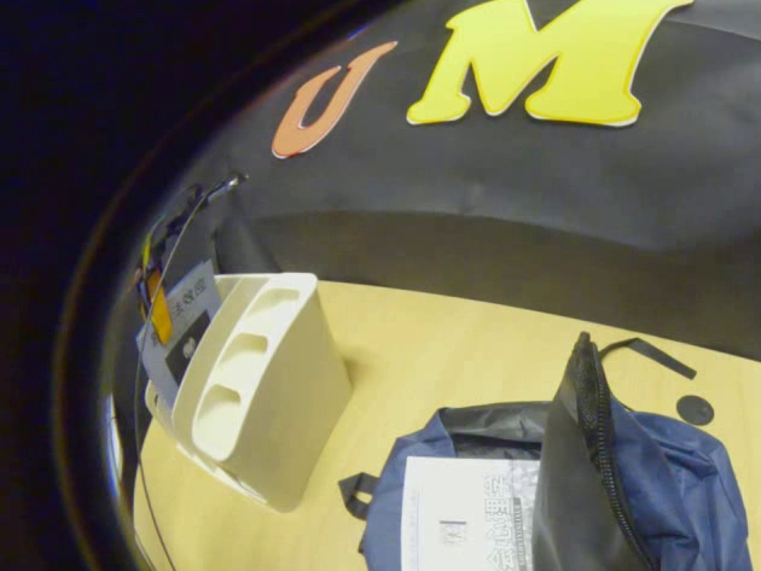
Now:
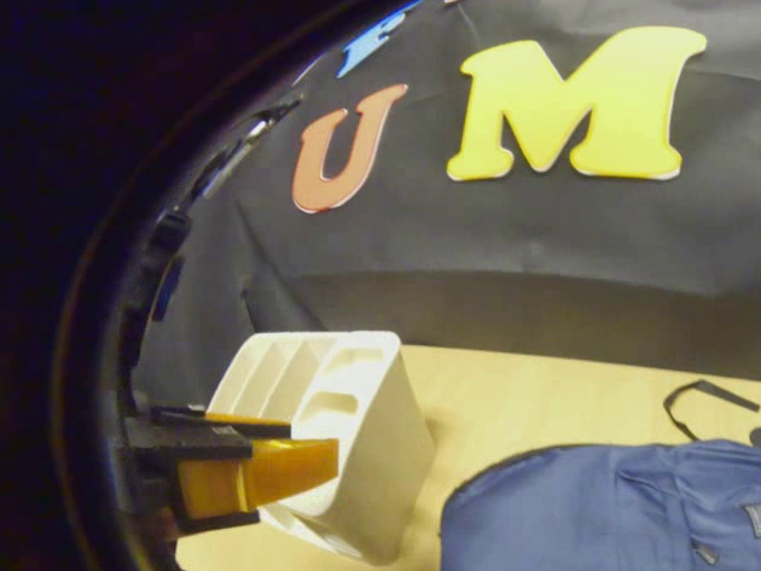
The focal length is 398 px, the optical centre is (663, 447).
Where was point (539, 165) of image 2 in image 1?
[493, 110]
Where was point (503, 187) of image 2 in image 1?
[456, 131]
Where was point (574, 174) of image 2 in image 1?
[527, 119]
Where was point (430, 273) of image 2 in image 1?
[378, 213]
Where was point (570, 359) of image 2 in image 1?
[504, 307]
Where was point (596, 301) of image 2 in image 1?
[532, 248]
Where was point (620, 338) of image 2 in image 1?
[555, 289]
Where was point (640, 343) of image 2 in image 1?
[576, 295]
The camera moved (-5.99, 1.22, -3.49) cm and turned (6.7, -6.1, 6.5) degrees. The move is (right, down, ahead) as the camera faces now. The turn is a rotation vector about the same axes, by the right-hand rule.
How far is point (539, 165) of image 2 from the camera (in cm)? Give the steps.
Match in image 1: (493, 110)
Lens distortion: too large to triangulate
Depth by eye ≈ 38.5 cm
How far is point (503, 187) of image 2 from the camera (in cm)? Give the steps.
Match in image 1: (456, 131)
Lens distortion: too large to triangulate
Depth by eye ≈ 41.3 cm
